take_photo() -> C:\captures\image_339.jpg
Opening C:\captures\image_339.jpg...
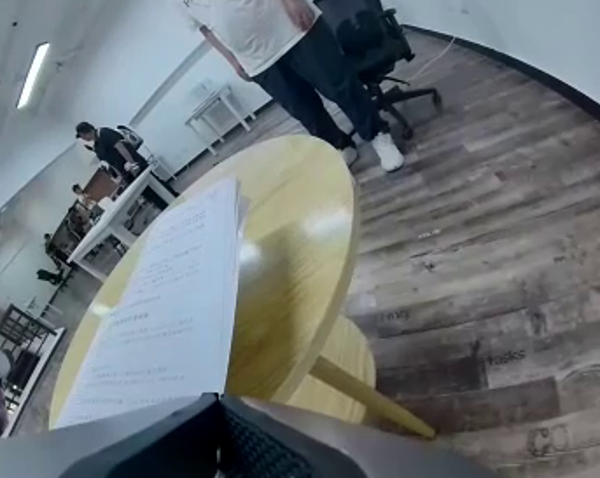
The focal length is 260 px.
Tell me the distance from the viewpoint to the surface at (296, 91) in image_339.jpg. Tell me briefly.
Somewhere near 124 cm.
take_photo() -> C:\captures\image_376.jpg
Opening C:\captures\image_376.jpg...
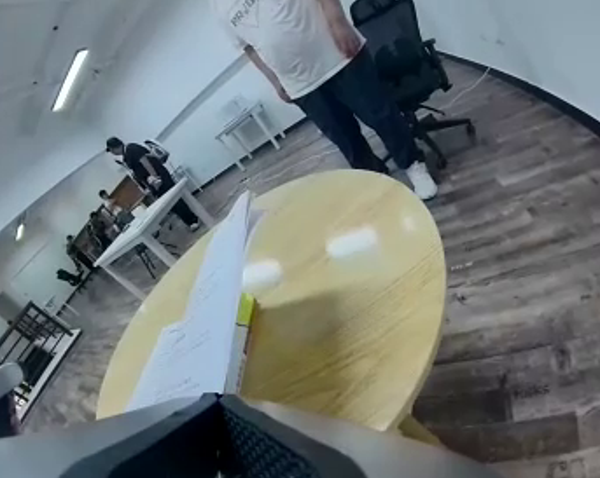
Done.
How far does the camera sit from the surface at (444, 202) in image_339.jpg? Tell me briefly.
108 cm or so.
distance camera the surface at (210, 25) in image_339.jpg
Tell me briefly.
It's 100 cm away.
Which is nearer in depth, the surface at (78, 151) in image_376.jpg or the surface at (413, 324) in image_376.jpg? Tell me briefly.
The surface at (413, 324) in image_376.jpg sits closer.
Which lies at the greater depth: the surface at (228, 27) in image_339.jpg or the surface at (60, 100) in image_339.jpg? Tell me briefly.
I'd go with the surface at (60, 100) in image_339.jpg.
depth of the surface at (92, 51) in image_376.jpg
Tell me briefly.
Approximately 291 cm.
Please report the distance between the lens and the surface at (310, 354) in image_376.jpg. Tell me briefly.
22 cm, roughly.
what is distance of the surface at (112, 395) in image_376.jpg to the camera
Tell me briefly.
31 cm from the camera.
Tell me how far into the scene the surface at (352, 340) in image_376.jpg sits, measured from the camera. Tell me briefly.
Approximately 21 cm.
